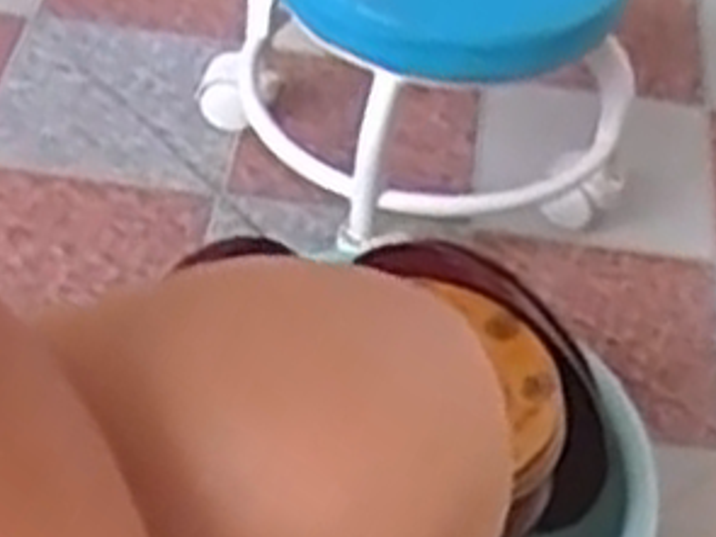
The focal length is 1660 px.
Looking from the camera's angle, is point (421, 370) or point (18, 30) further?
point (18, 30)

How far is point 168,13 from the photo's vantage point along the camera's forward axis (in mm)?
1450

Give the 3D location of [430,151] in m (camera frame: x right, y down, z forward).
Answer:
(0.058, -0.093, 1.324)

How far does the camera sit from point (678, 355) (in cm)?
117.9

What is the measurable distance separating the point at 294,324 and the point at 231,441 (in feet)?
0.145

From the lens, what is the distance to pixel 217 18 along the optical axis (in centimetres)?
146.1

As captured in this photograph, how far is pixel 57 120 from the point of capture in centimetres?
130.5

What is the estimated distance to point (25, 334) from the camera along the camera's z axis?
0.428 meters

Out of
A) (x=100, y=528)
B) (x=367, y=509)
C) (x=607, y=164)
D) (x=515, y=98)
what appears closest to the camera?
(x=100, y=528)

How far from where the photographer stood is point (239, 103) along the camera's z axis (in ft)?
4.172

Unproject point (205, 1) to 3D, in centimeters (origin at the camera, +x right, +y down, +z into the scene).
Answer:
(-13.5, -23.5, 147.1)

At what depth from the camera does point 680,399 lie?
1.143m

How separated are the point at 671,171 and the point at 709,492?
12.71 inches

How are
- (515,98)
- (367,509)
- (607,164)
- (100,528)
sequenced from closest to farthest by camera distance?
(100,528) < (367,509) < (607,164) < (515,98)

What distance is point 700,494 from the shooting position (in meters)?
1.094

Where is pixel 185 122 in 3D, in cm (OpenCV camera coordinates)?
(-13.6, -11.5, 132.3)

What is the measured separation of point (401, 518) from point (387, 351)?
0.174ft

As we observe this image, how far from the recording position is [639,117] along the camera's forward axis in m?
1.363

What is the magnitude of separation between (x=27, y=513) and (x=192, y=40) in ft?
3.455

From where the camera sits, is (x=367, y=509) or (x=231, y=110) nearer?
(x=367, y=509)

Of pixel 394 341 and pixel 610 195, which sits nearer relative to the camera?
pixel 394 341

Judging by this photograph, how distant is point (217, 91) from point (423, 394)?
0.853 m

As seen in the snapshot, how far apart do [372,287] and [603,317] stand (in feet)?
2.370
